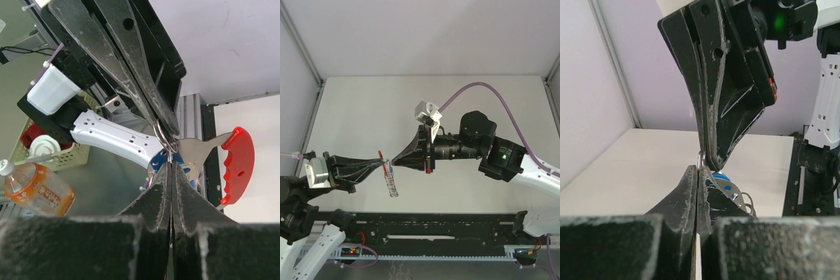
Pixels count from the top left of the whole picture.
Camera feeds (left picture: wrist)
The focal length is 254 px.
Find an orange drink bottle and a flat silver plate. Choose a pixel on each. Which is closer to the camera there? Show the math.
Orange drink bottle: at (37, 189), depth ≈ 54.9 cm
Flat silver plate: at (196, 150), depth ≈ 16.1 cm
Compare the depths: 16.1 < 54.9
Closer to the camera: flat silver plate
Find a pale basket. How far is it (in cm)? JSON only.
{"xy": [61, 157], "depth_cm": 69.2}
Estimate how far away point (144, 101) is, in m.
0.157
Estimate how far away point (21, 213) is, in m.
0.687
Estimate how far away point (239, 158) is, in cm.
18.2
